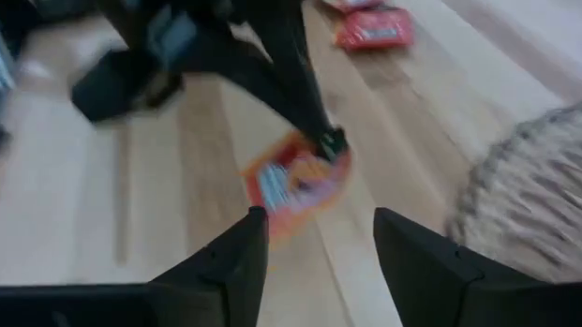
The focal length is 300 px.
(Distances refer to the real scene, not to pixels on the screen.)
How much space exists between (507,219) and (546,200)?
3.1 centimetres

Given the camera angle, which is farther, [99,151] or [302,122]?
[99,151]

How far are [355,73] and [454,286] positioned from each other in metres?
0.253

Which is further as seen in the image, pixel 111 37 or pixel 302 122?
pixel 111 37

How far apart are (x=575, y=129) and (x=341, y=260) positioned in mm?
194

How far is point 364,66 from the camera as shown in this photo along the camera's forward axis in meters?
0.291

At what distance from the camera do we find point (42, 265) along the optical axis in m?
0.215

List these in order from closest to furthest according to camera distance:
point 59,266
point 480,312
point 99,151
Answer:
1. point 480,312
2. point 59,266
3. point 99,151

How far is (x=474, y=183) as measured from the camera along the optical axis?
0.204m

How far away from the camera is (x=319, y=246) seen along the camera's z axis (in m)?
0.197

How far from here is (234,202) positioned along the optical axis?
22.4 centimetres

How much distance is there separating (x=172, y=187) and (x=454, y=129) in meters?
0.224

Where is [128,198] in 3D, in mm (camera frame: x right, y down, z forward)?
(-128, 27, 239)

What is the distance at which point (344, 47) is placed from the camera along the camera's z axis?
1.020ft

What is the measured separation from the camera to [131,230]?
0.729ft

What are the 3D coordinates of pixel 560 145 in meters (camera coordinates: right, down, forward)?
(0.189, -0.012, 0.210)

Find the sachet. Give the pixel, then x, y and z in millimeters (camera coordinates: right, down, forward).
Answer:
[297,184], at (3, 10, 151)

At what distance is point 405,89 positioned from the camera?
267mm
